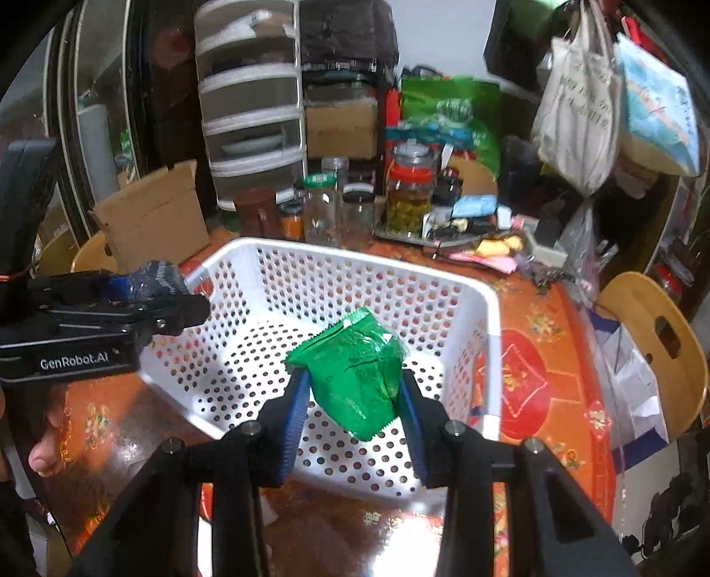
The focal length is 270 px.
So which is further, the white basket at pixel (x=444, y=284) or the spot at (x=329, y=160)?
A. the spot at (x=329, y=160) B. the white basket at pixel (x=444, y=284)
A
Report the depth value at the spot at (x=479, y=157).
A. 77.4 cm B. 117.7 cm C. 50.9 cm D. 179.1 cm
A
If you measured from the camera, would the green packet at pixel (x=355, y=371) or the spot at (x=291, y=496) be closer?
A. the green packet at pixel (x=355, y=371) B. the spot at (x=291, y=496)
A
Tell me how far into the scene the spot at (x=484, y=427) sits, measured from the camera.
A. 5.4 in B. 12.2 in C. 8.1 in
A
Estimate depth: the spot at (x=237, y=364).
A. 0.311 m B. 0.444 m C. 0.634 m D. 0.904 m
A
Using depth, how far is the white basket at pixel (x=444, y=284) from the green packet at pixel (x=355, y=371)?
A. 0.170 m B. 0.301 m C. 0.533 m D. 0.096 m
A
